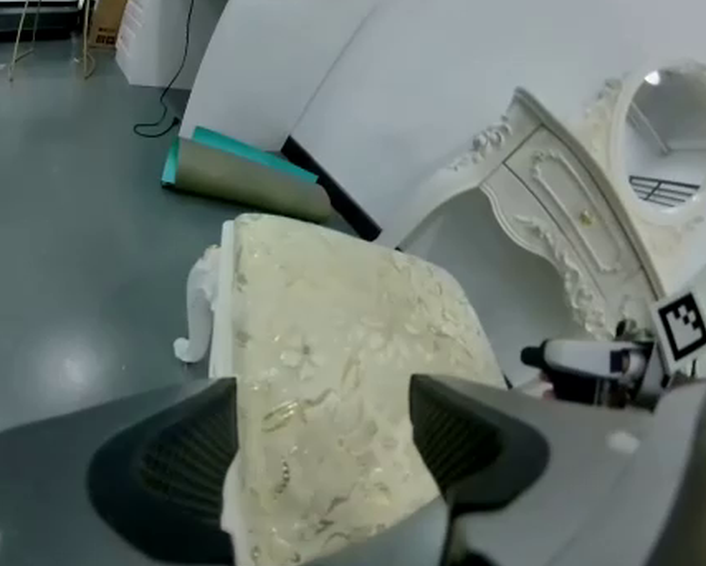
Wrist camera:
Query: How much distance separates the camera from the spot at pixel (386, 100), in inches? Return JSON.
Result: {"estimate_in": 32.8}
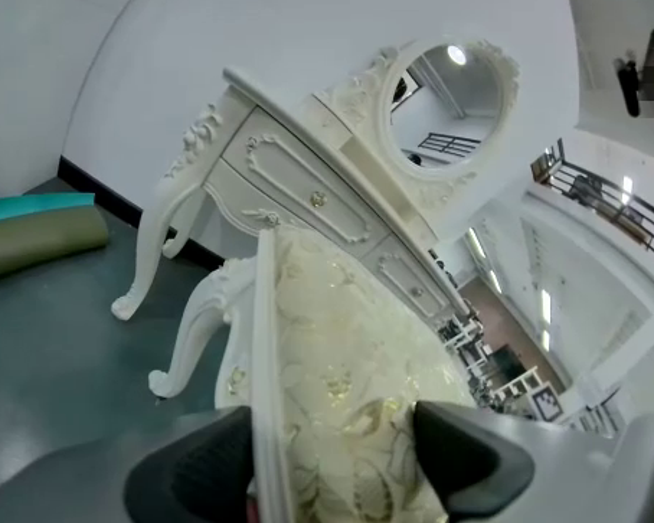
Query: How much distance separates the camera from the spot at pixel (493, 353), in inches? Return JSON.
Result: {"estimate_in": 205.6}
